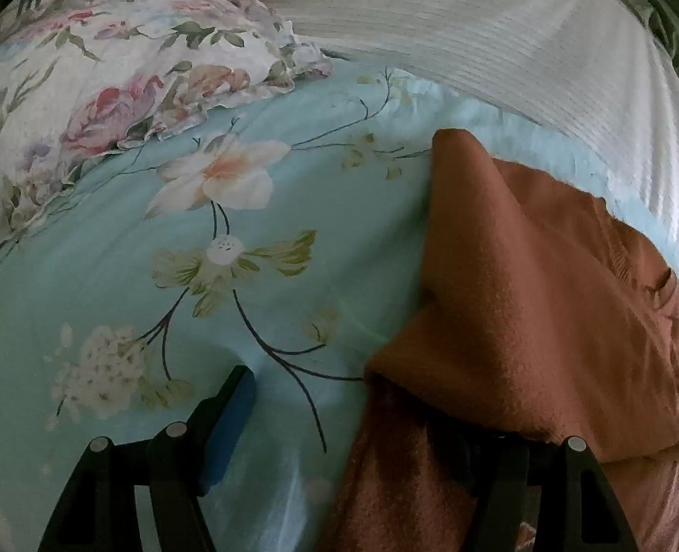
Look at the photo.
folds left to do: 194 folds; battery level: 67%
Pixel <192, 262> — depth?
about 13.6 cm
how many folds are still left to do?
there are 194 folds left to do.
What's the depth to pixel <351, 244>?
about 15.5 cm
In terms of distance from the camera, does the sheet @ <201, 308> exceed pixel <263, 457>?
yes
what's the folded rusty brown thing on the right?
it's a piece of clothing that looks like a sweater.
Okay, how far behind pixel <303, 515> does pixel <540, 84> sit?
about 17.5 cm
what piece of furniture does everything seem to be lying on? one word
bed
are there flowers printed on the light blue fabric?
yes, the light blue fabric has flowers printed on it.
